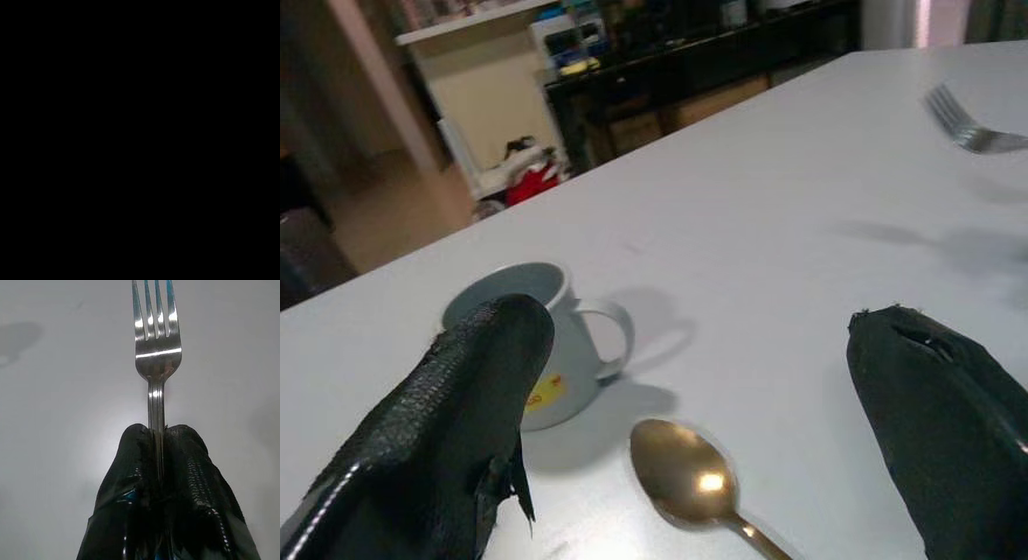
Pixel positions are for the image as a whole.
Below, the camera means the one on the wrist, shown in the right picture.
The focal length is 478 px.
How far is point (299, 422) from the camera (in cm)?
35.9
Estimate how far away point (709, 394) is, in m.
0.286
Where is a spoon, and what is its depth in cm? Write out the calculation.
Pixel: (690, 475)
Edges: (669, 521), (735, 477)
Size in the image = √((735 − 669)² + (521 − 477)²) = 79 px
Physical size ≈ 3.8 cm
Depth = focal length × physical size / size in the image = 478 × 3.8 / 79 = 23.0 cm
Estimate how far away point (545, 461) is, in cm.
27.2
